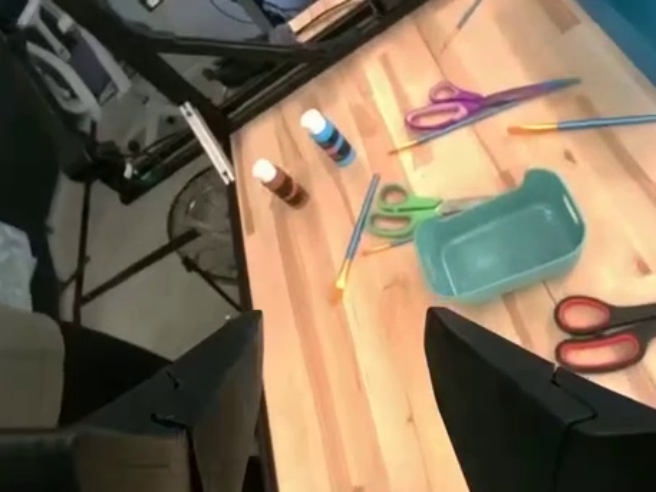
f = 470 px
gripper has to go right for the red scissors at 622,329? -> Yep.
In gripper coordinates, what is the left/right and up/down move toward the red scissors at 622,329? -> Right 27.4 cm, down 15.6 cm.
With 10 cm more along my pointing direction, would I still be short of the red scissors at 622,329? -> Yep.
